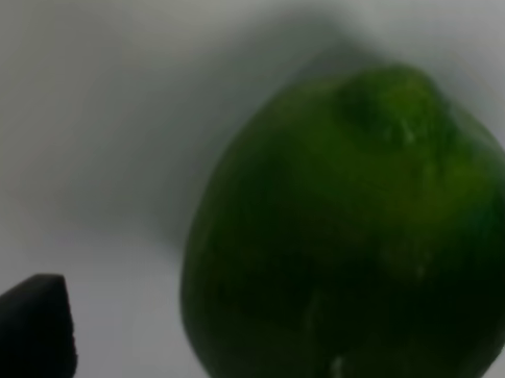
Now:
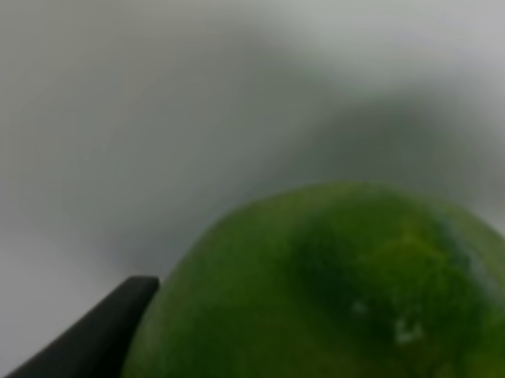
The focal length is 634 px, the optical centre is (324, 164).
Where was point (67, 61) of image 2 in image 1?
out of view
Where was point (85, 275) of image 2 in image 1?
[22, 241]
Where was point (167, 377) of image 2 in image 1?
moved
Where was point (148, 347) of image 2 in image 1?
on the gripper
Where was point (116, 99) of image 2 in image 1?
[3, 76]
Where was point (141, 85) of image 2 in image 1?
[20, 60]
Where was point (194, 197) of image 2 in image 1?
[95, 154]
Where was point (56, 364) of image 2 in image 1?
on the gripper
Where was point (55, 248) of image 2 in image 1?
out of view
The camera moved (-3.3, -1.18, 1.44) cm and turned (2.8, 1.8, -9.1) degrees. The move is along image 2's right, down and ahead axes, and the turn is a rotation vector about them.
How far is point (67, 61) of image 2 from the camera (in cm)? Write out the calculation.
Match in image 1: out of view, so can't triangulate
Estimated depth ≈ 13.4 cm
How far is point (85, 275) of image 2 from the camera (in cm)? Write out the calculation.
Match in image 1: (22, 241)
Lens distortion: small
With the camera's turn undone = (22, 241) rotated by (-2.8, -1.8, 9.1) degrees = (-16, 222)
Disparity in x = -16 − 85 = -101 px
Pixels from centre = -16 − 324 = -340 px
Depth = (focal length × move right − pixels from centre × move ahead) ÷ disparity = (634 × (-3.3) − (-340) × 1.44) ÷ (-101) = (-2092.2 − (-489.6)) ÷ (-101) = -1602.6 ÷ (-101) = 15.9 cm
